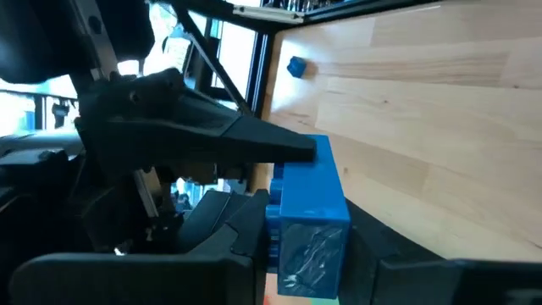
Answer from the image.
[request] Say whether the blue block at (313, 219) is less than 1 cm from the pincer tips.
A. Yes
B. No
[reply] B
